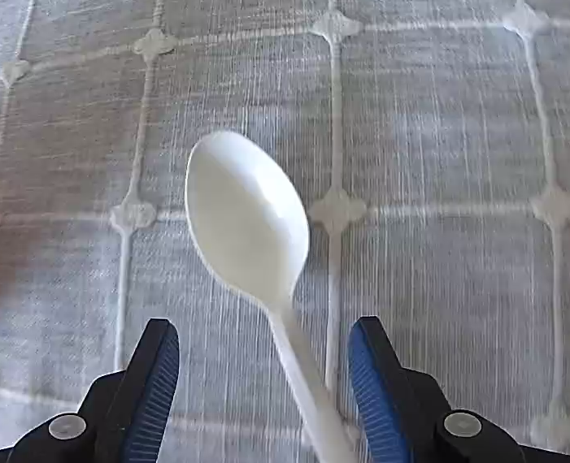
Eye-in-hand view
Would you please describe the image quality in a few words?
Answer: Slightly soft, with muted lighting.
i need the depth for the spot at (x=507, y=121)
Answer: 15 cm
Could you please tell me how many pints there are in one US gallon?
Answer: There are eight pints in one US gallon.
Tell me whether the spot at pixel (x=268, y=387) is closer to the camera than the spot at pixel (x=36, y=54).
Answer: Yes
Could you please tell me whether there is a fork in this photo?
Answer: No, there is no fork in view.
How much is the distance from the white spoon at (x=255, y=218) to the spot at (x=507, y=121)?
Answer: 9 cm
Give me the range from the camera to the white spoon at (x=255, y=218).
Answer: 15 cm
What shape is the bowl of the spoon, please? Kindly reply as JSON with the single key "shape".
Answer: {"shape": "oval"}
